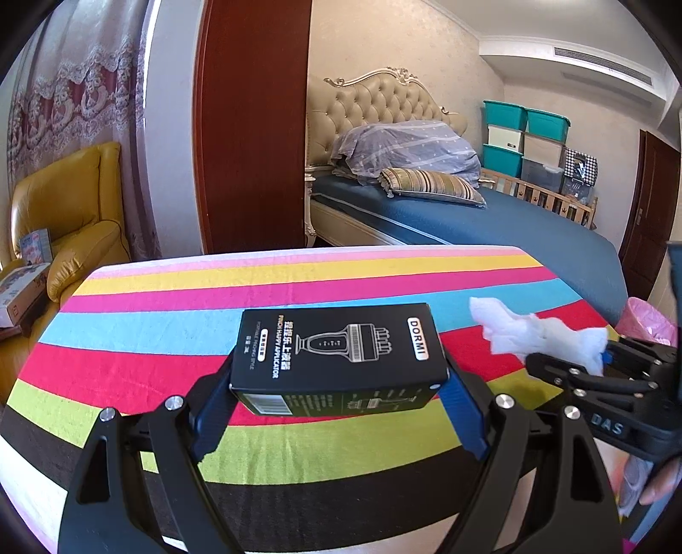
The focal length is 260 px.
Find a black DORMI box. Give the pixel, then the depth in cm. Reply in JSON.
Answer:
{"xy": [337, 358], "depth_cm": 9.5}

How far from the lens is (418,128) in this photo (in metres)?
1.609

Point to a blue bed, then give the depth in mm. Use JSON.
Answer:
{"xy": [490, 222], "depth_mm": 1040}

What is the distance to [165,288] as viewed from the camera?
0.914ft

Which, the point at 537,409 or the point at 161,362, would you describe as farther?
the point at 161,362

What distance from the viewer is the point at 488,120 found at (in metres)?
2.564

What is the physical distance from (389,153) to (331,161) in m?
0.423

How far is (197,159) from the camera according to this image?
0.463 meters

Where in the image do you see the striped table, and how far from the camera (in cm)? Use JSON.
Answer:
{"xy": [171, 333], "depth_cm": 21.6}

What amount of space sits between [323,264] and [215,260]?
0.510ft

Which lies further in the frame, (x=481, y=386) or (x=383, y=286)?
(x=383, y=286)

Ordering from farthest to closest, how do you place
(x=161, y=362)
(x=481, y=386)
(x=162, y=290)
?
(x=162, y=290) > (x=161, y=362) > (x=481, y=386)

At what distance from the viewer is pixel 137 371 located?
169mm

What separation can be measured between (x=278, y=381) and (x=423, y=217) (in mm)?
1115

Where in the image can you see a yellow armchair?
(68, 213)

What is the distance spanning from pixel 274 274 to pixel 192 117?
435 mm

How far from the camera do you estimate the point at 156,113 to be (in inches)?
32.09

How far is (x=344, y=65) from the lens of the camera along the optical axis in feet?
5.027

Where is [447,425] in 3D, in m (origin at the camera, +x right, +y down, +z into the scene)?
(0.074, 0.100, 0.153)

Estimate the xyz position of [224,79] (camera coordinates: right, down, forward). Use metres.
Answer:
(-0.248, -0.433, 0.398)

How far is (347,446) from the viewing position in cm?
14.2
